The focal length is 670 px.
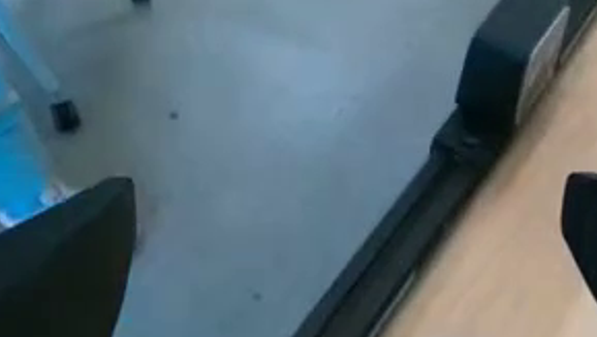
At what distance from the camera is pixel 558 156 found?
30.1 cm

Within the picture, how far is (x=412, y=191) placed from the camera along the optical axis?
0.944 ft

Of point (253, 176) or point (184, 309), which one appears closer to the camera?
point (184, 309)

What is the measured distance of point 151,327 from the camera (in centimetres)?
111.0

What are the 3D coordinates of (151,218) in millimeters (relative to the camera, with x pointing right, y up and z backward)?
(-263, -86, -1216)

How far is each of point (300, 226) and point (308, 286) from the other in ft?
0.364

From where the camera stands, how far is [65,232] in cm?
8.5

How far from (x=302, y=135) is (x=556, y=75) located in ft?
3.237

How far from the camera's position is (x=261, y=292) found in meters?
1.138

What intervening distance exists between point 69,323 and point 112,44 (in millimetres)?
1444

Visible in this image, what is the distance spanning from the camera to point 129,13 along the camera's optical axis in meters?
1.499

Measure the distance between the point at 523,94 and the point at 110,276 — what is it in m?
0.220

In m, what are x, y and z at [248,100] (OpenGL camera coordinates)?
(-0.101, 0.140, -1.354)

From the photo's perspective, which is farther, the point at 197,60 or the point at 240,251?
the point at 197,60

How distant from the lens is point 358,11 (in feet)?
4.885

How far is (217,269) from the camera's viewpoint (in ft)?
3.804

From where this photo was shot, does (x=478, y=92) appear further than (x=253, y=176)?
No

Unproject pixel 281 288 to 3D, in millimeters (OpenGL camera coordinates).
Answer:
(-28, -194, -1139)

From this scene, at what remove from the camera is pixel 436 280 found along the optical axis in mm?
272

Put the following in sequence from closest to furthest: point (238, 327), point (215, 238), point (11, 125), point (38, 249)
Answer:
point (38, 249) < point (11, 125) < point (238, 327) < point (215, 238)

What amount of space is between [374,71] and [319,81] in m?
0.120

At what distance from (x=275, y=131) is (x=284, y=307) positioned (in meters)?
0.351

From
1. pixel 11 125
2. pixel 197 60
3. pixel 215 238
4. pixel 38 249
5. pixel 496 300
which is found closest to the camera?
pixel 38 249
